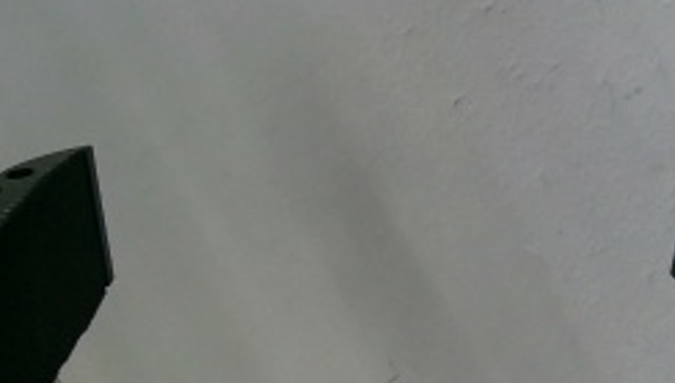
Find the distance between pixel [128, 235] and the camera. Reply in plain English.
Roughly 8.1in from the viewpoint.
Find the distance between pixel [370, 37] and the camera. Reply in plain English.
Roughly 7.9in from the viewpoint.
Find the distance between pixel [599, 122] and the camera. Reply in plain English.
Roughly 8.1in from the viewpoint.
